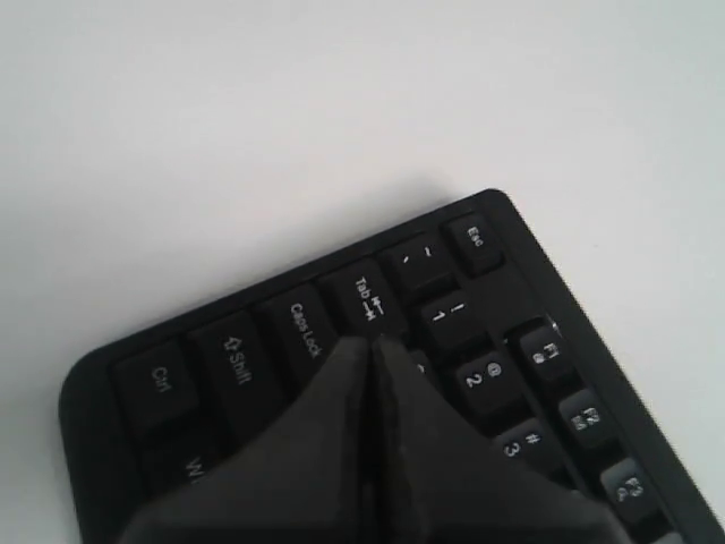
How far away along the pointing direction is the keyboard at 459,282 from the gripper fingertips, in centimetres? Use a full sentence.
Depth-wise, along the approach, the keyboard at 459,282 lies in front of the fingers by 4.7 cm.
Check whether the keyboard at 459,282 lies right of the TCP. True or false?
True
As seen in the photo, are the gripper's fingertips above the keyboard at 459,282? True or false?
False.
